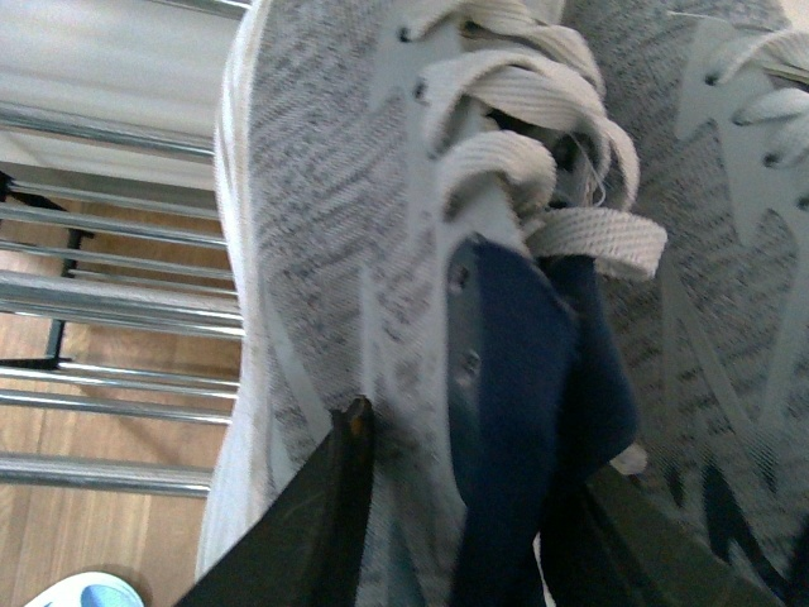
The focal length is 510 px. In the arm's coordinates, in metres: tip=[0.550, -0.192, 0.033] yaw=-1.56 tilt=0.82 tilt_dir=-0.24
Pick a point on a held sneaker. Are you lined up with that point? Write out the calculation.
Held sneaker: at (329, 228)
Going straight down, the gripper lands at: (448, 416)
Gap right in the picture ~ -0.026 m
Gap up in the picture ~ 0.039 m
Picture right, in the arm's axes = (cos(yaw), sin(yaw)) = (cos(-1.56), sin(-1.56)) = (0.011, -1.000)
Picture up, in the arm's axes = (-sin(yaw), cos(yaw)) = (1.000, 0.011)
Move = gap right * picture right + gap up * picture up = -0.026 * (0.011, -1.000) + 0.039 * (1.000, 0.011) = (0.039, 0.026) m
New position = tip + move = (0.550, -0.192) + (0.039, 0.026) = (0.589, -0.166) m
Length of the move = sqrt(0.039**2 + 0.026**2) = 0.047 m
Lined up (within 0.02 m)? 0.047 >= 0.02, so no
